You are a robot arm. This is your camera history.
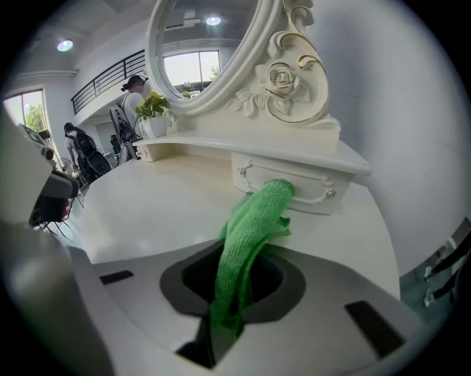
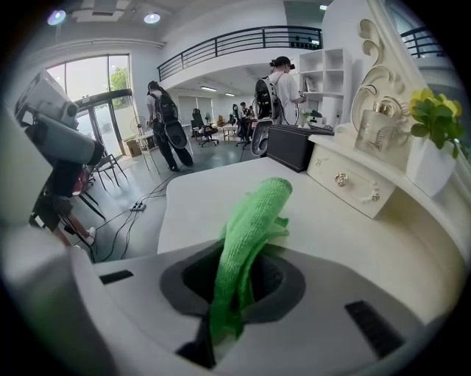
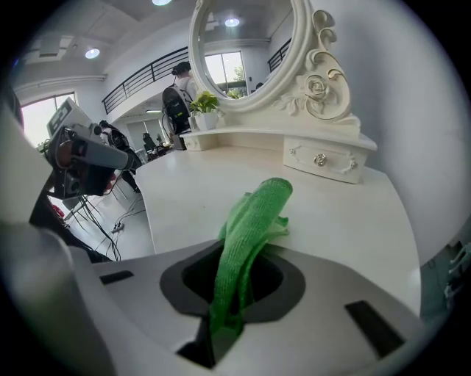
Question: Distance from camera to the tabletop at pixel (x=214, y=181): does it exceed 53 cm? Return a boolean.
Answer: False

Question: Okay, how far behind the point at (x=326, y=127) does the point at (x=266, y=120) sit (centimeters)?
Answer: 11.7 cm

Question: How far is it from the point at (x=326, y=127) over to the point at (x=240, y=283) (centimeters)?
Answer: 35.0 cm

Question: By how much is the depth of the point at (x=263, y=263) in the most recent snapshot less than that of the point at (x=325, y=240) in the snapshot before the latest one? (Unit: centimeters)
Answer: 4.2 cm

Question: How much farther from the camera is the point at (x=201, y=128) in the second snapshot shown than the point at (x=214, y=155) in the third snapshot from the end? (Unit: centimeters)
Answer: 259.3 cm

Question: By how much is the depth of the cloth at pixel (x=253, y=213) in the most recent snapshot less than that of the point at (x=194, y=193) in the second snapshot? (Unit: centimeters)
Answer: 12.6 cm

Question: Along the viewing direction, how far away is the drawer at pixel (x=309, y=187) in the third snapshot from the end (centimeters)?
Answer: 12.0 cm

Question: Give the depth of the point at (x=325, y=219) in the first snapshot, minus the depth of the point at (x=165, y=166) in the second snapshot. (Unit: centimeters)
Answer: -210.7 cm

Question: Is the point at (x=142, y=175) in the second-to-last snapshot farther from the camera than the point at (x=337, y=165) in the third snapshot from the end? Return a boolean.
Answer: True

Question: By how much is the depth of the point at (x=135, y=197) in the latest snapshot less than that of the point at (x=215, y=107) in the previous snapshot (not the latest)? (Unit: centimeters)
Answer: 250.1 cm

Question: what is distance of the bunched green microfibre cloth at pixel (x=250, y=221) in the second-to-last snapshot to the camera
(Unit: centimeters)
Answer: 7.1 cm

